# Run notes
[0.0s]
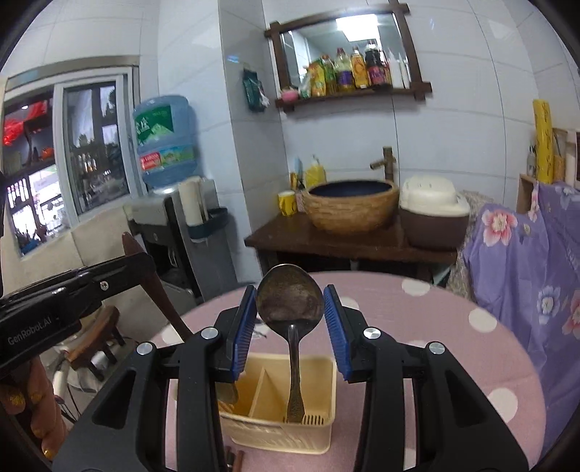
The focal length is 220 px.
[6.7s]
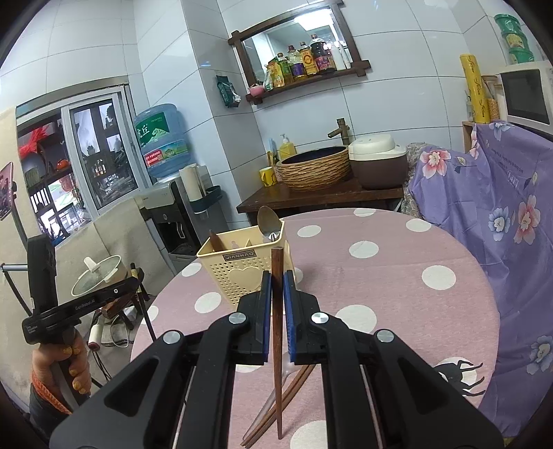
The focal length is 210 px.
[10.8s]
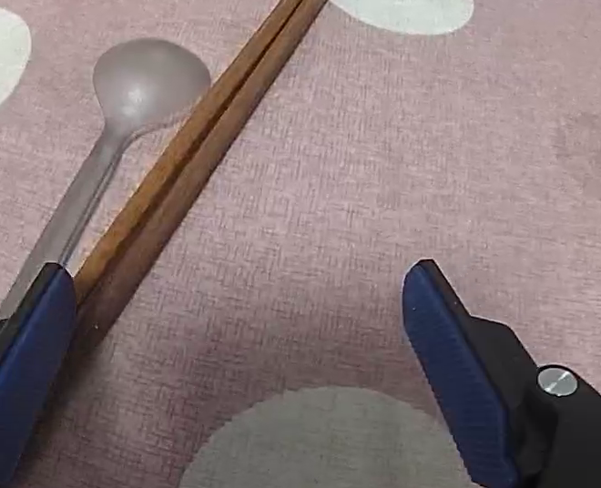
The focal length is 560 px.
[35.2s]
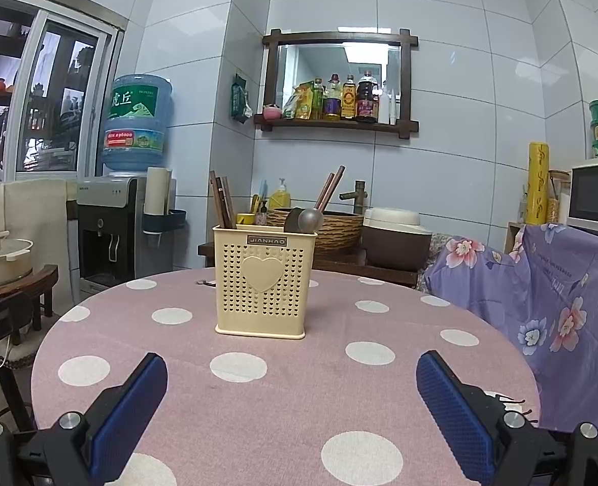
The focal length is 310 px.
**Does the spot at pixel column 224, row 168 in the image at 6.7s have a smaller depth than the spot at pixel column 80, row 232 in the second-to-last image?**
No.

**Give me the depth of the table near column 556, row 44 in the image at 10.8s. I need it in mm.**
212 mm.

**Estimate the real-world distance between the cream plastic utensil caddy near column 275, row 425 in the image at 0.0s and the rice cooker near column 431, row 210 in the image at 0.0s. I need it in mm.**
595 mm.

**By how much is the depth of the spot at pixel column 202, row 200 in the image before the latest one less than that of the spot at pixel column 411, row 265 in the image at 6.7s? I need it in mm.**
205 mm.

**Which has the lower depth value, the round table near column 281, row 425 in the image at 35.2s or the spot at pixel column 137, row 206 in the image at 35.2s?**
The round table near column 281, row 425 in the image at 35.2s.

